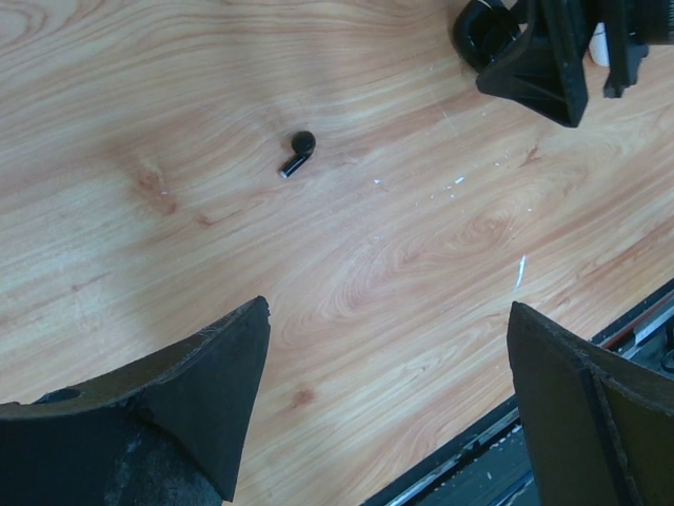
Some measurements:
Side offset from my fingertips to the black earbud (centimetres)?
left by 5.3
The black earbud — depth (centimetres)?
28.2
